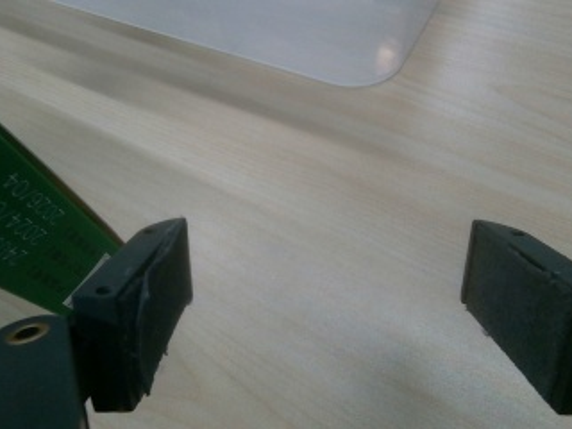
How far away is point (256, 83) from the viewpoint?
8.35 inches

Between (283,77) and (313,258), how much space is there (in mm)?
110

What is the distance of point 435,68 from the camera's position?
210 mm

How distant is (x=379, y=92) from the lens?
0.665ft

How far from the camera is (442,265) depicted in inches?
5.90

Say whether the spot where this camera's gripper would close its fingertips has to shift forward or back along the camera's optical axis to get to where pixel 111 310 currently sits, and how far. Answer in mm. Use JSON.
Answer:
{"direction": "back", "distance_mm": 51}

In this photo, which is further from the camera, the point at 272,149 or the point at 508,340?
the point at 272,149

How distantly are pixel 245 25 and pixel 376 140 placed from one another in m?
0.119

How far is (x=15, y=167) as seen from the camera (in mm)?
84

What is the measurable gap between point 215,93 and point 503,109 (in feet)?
0.486

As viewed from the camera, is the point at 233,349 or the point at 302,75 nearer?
the point at 233,349

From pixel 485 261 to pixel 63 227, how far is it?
0.105 metres

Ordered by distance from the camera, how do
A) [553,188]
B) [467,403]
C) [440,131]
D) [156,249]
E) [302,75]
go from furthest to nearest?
[302,75] > [440,131] > [553,188] > [467,403] > [156,249]

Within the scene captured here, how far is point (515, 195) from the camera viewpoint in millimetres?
165

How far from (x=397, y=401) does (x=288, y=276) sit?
0.187 ft

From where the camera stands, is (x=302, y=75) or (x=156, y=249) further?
(x=302, y=75)

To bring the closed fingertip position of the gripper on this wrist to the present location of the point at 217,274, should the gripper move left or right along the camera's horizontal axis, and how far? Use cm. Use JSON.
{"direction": "left", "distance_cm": 3.7}

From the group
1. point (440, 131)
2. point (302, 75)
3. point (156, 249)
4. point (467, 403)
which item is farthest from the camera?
point (302, 75)

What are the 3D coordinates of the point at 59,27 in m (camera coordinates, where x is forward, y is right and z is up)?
(0.254, -0.148, 0.123)

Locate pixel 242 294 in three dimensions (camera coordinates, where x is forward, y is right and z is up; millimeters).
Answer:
(148, -17, -30)

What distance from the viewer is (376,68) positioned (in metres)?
0.211

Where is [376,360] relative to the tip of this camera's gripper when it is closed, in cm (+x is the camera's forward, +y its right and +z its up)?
(2.1, 2.1, -4.4)

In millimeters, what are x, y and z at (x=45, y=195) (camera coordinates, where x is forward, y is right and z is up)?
(93, -57, 4)

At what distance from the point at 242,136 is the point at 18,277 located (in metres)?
0.118

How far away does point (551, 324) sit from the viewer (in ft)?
0.225

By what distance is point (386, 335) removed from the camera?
0.137 metres

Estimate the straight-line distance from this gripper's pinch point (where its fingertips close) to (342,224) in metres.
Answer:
0.051
